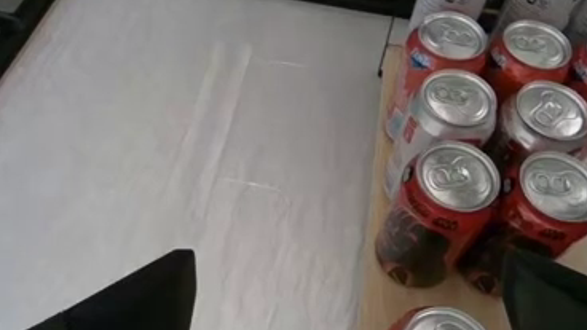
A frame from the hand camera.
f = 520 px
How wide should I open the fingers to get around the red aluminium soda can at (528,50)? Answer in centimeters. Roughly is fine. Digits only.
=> 7
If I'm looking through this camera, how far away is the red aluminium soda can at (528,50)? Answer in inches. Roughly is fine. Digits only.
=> 16
